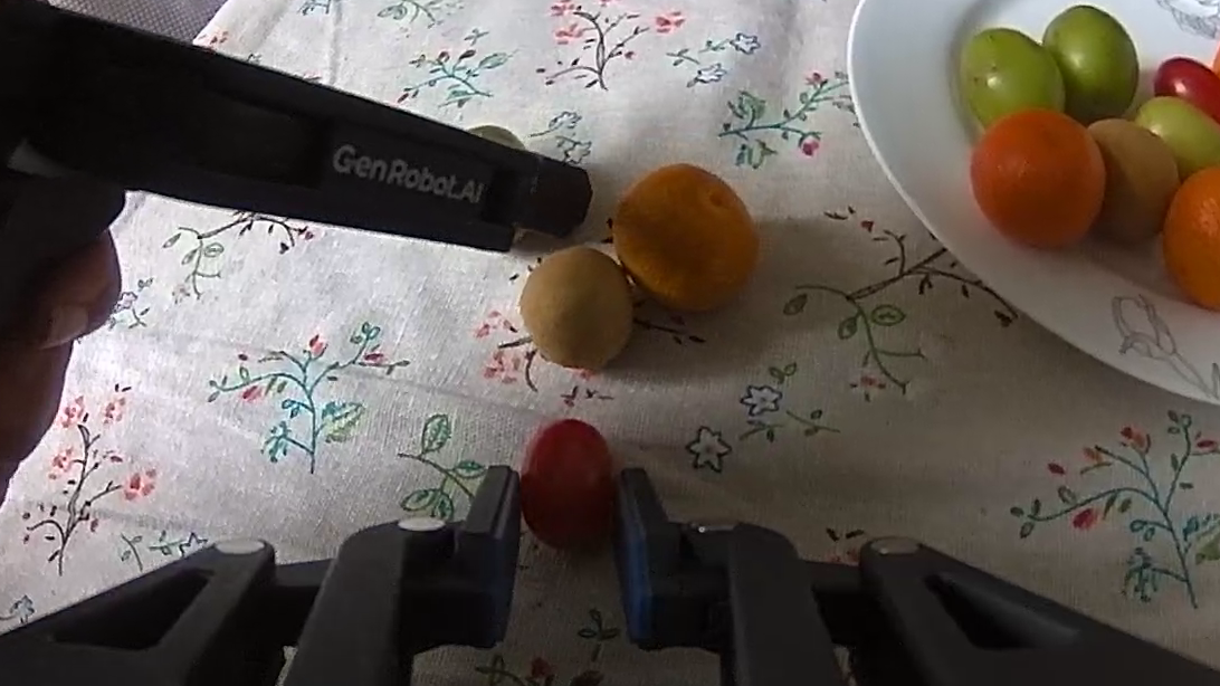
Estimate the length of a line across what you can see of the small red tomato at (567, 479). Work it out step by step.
True size ≈ 2.3 cm
Opposite edges: (566, 419), (570, 548)
Apparent size = √((570 - 566)² + (548 - 419)²) = 129 px
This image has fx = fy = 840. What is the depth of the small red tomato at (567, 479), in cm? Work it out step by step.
Depth = focal length × true size / apparent size = 840 × 2.3 / 129 = 15.0 cm
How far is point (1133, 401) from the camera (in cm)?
15.0
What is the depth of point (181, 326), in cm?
23.5
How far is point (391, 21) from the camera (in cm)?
31.3
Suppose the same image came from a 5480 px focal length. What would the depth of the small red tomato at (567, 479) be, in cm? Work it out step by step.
Depth = focal length × true size / apparent size = 5480 × 2.3 / 129 = 97.7 cm
